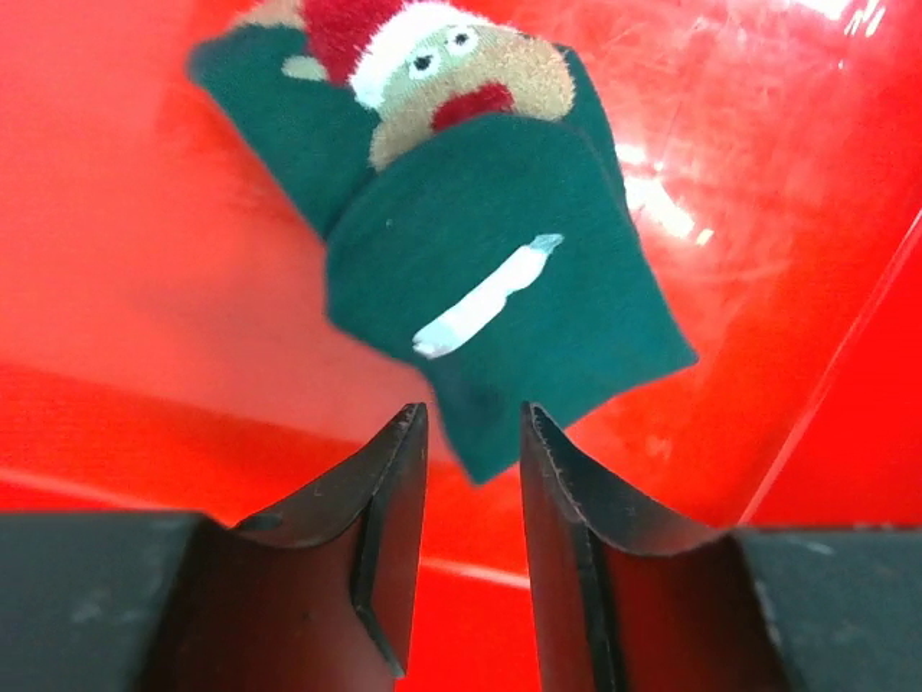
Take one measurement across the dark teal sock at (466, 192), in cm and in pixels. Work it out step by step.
Real size ≈ 8.1 cm
Endpoints: (327, 271), (604, 114)
Size in pixels = sqrt((604 - 327)^2 + (271 - 114)^2) = 318 px
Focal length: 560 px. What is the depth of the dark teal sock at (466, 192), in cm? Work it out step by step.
Distance = focal length * real size / size in pixels = 560 * 8.1 / 318 = 14.3 cm
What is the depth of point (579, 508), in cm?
8.1
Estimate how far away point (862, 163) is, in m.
0.161
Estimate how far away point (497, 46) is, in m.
0.132
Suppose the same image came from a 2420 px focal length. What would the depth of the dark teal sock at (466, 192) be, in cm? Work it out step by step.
Distance = focal length * real size / size in pixels = 2420 * 8.1 / 318 = 61.6 cm
